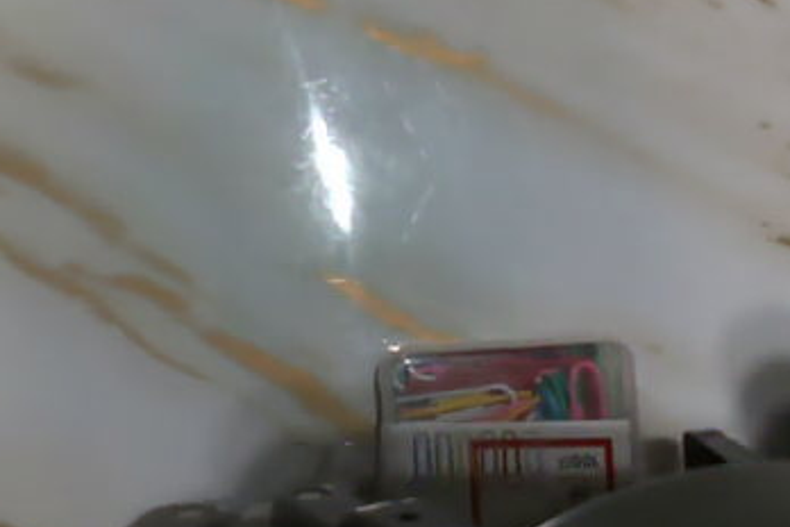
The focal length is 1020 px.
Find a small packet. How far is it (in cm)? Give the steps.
Position in the image: (505, 414)
Endpoints: (380, 439), (636, 439)
Size in the image = 636 - 380 = 256 px
True size ≈ 5.1 cm
Depth = focal length · true size / size in the image = 1020 · 5.1 / 256 = 20.3 cm
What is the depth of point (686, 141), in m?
0.235
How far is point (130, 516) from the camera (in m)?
0.226
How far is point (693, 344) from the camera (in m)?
0.232
